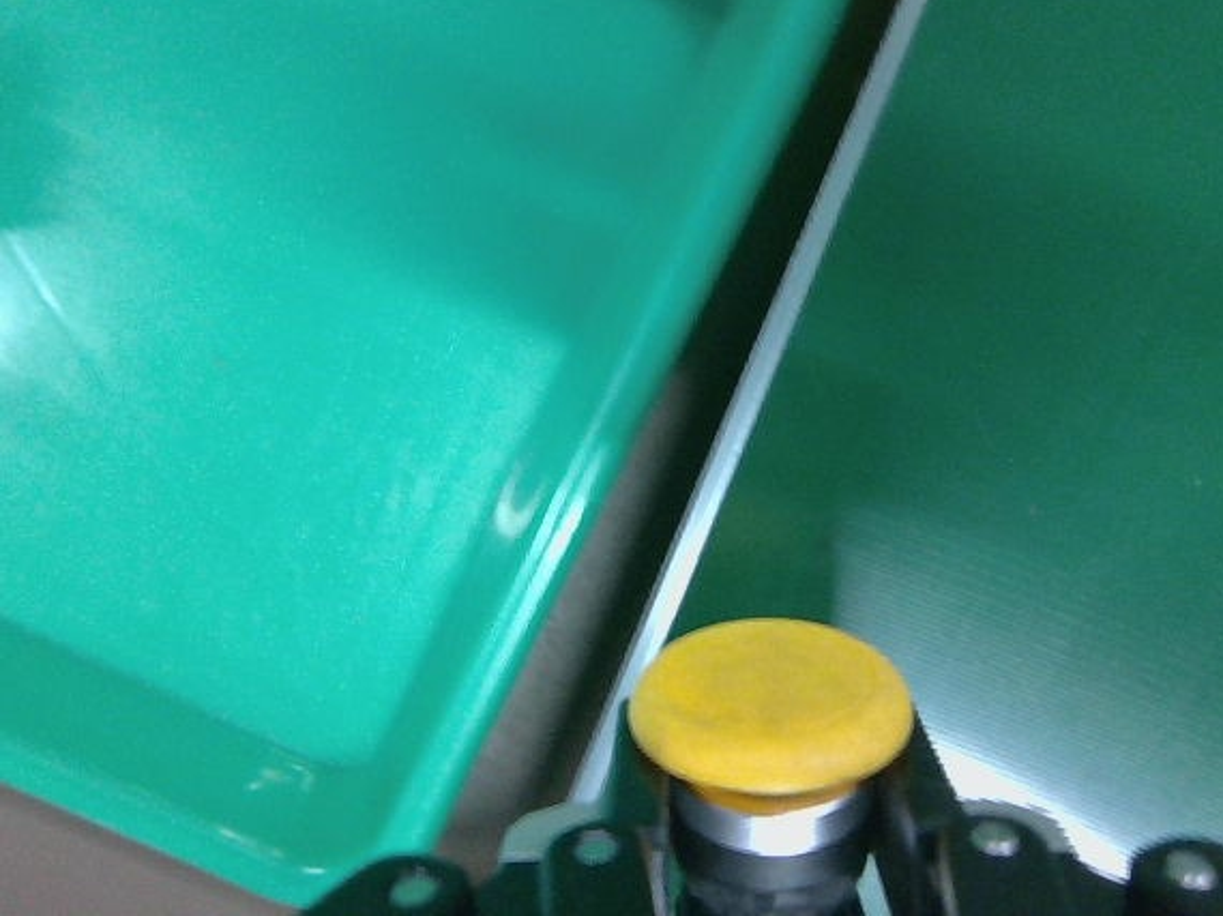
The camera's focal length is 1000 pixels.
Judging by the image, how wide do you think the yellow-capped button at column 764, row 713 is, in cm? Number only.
3.9
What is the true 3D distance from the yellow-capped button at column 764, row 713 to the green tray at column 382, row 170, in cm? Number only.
14.6
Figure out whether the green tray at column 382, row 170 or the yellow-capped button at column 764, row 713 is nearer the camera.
yellow-capped button
